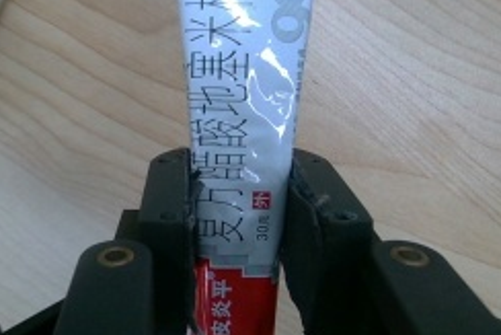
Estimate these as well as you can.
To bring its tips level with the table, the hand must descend 6.2 centimeters.
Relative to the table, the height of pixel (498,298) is 0.0 centimeters.
